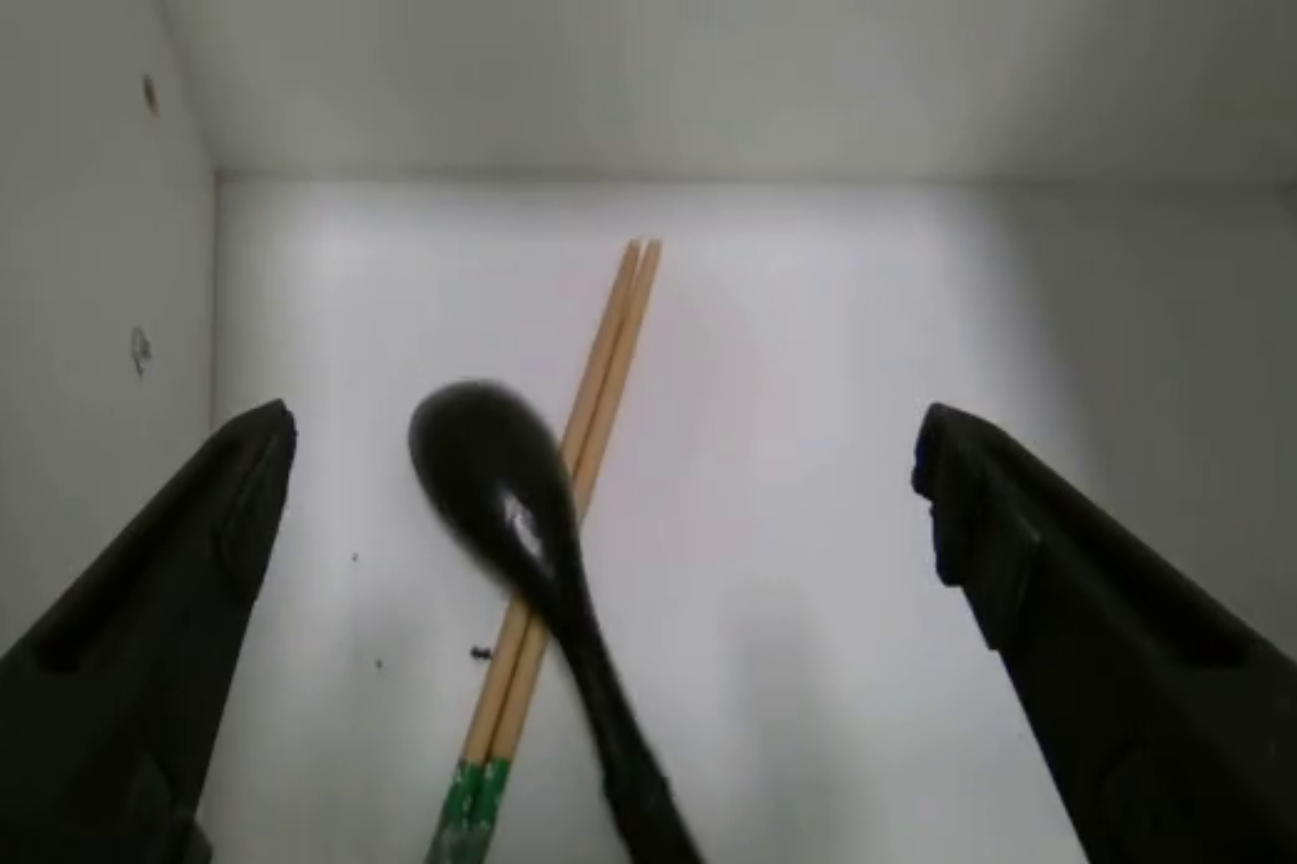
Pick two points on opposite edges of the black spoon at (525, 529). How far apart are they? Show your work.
Actual span ~ 12.5 cm
Opposite edges: (446, 386), (668, 789)
Span in pixels = sqrt((668 - 446)**2 + (789 - 386)**2) = 460 px
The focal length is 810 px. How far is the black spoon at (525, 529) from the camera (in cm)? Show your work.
Depth = focal length * actual span / span in pixels = 810 * 12.5 / 460 = 22.0 cm
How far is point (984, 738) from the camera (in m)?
0.230
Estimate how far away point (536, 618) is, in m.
0.223
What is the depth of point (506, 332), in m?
0.250
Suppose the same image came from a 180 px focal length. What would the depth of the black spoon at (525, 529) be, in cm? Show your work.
Depth = focal length * actual span / span in pixels = 180 * 12.5 / 460 = 4.9 cm
